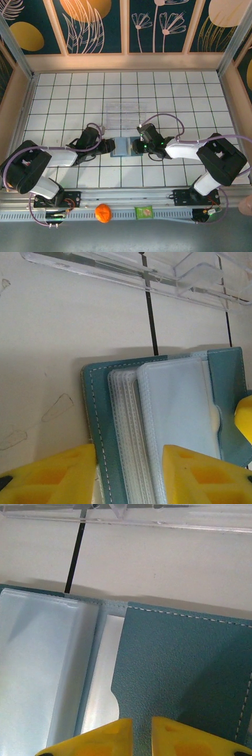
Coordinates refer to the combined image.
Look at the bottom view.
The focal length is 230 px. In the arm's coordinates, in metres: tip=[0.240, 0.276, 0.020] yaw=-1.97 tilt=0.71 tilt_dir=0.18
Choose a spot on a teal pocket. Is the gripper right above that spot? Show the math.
Teal pocket: pixel (189, 666)
Spot straight below the gripper: (145, 728)
Gap right in the image ≈ 0.020 m
Gap up in the image ≈ 0.026 m
Image right, in the arm's axes = (cos(yaw), sin(yaw)) = (cos(-1.97), sin(-1.97)) = (-0.389, -0.921)
Image up, in the arm's axes = (-sin(yaw), cos(yaw)) = (0.921, -0.389)
Move = gap right × image right + gap up × image up = 0.020 × (-0.389, -0.921) + 0.026 × (0.921, -0.389) = (0.016, -0.029) m
Target = tip + move = (0.240, 0.276) + (0.016, -0.029) = (0.256, 0.247) m
Distance to move = √(0.016² + (-0.029)²) = 0.033 m
Lined up (within 0.02 m)? 0.033 ≥ 0.02, so no
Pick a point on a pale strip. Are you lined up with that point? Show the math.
Pale strip: pixel (103, 678)
Spot straight below the gripper: (145, 728)
Gap right in the image ≈ -0.022 m
Gap up in the image ≈ 0.021 m
Image right, in the arm's axes = (cos(yaw), sin(yaw)) = (cos(-1.97), sin(-1.97)) = (-0.389, -0.921)
Image up, in the arm's axes = (-sin(yaw), cos(yaw)) = (0.921, -0.389)
Move = gap right × image right + gap up × image up = -0.022 × (-0.389, -0.921) + 0.021 × (0.921, -0.389) = (0.028, 0.012) m
Target = tip + move = (0.240, 0.276) + (0.028, 0.012) = (0.268, 0.288) m
Distance to move = √(0.028² + 0.012²) = 0.030 m
Lined up (within 0.02 m)? 0.030 ≥ 0.02, so no
